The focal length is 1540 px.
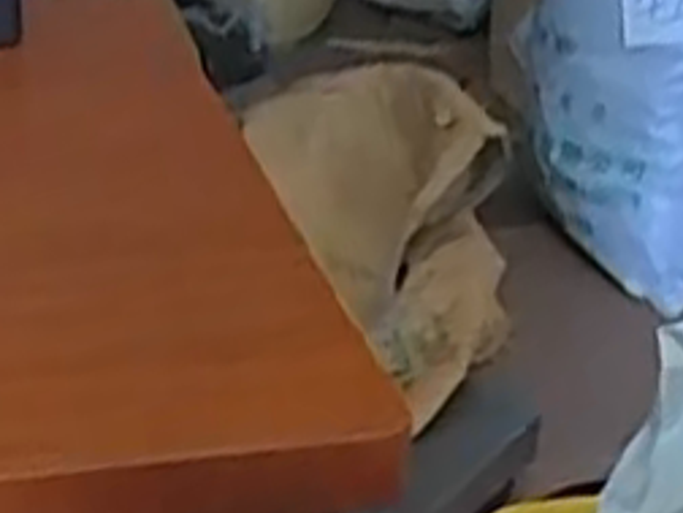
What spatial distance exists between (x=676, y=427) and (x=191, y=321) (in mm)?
332

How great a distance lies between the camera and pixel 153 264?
602 millimetres

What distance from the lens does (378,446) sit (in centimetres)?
54.8

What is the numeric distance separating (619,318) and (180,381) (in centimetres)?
130.6

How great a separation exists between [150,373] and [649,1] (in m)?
1.194

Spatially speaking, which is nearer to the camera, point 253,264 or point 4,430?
point 4,430

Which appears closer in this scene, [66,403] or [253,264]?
[66,403]

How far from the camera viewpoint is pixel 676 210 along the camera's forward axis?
1.738 m

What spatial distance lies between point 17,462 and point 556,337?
1293 millimetres

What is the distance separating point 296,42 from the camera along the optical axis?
2369 mm

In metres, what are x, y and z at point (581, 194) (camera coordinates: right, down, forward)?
(0.266, -0.071, 1.776)

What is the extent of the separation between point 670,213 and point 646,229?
32mm

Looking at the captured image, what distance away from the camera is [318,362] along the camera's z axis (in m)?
0.583

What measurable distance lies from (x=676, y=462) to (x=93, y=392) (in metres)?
0.375

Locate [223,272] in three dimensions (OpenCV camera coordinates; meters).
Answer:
(-0.046, 0.007, 0.606)

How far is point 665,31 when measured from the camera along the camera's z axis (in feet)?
5.415

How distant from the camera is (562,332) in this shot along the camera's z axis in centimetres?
175.9

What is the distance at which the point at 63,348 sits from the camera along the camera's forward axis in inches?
22.21

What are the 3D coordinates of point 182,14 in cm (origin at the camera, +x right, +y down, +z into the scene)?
(-22.3, -34.0, 215.0)

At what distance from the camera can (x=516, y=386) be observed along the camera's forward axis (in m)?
1.714
